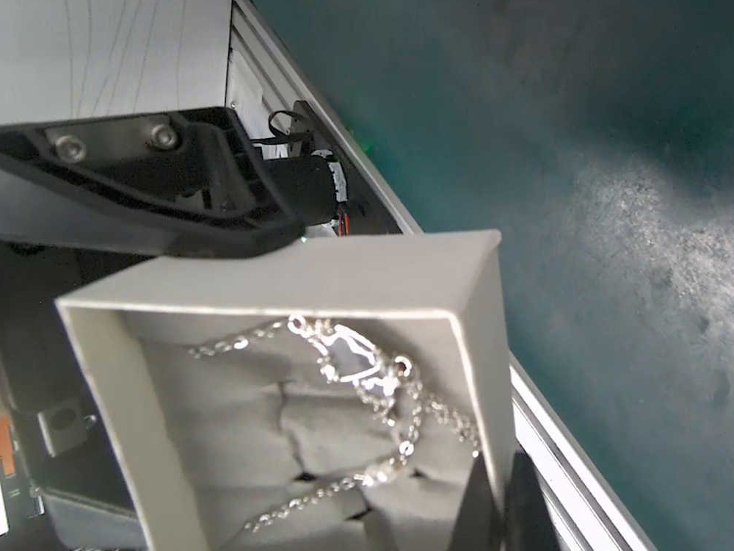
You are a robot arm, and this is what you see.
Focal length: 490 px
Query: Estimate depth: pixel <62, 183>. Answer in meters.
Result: About 0.130 m.
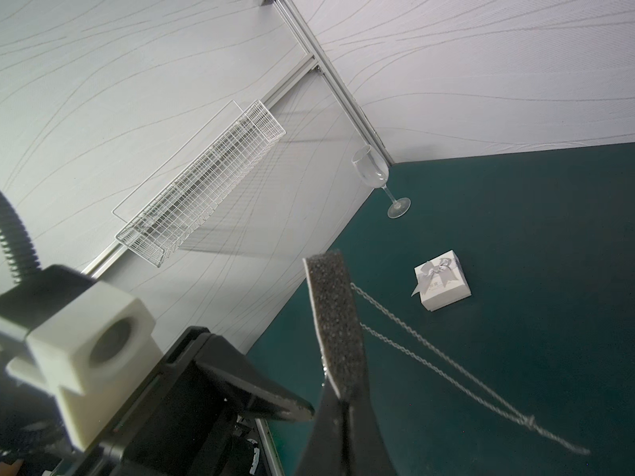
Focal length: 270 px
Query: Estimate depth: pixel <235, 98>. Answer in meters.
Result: About 0.680 m.
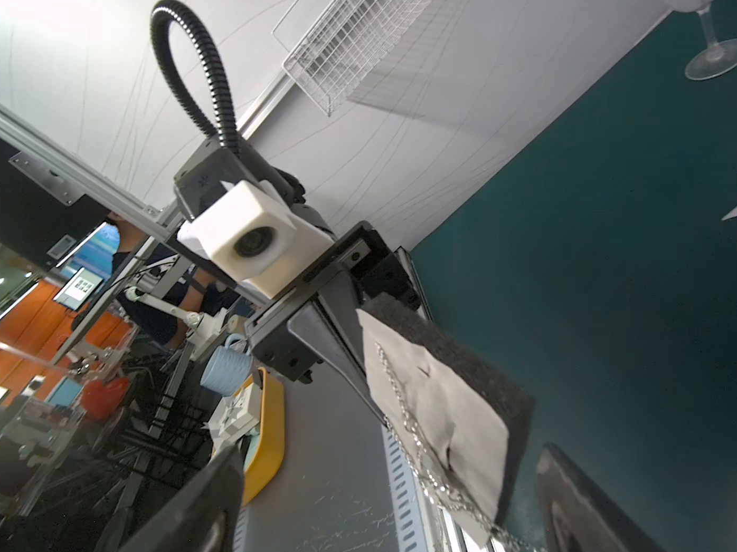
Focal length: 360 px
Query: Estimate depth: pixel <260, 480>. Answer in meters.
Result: About 0.637 m.
